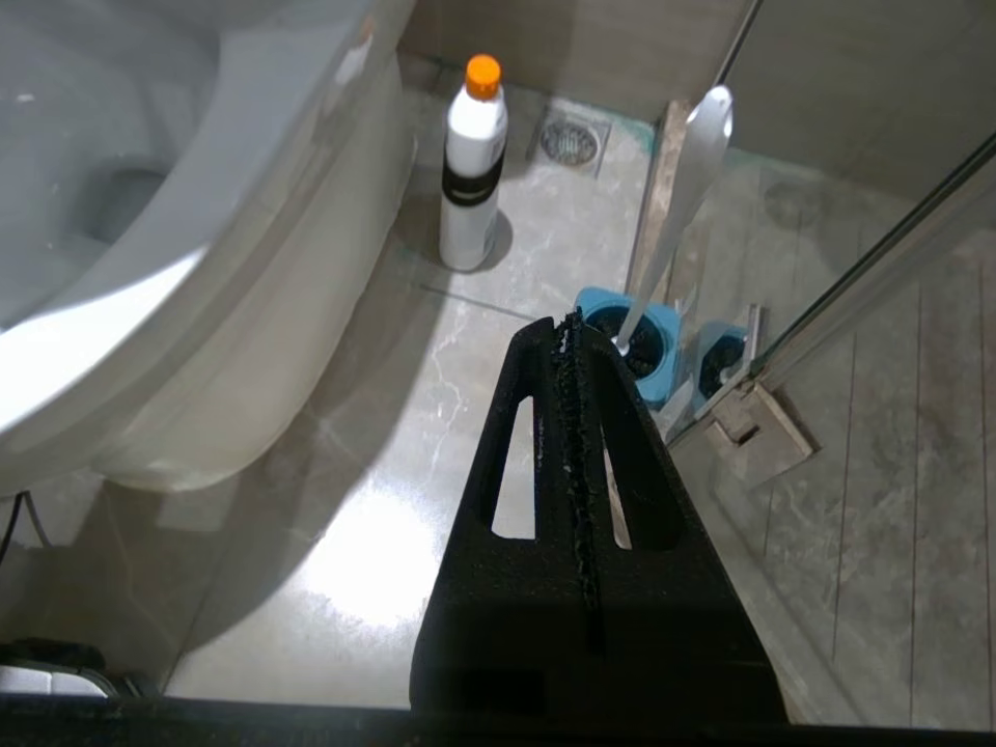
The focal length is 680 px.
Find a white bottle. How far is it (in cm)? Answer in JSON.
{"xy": [475, 117], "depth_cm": 61.7}
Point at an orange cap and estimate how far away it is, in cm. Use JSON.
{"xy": [485, 68], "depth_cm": 60.2}
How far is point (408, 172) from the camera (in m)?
0.860
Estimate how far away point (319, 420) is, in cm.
72.8
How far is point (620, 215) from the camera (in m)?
0.887
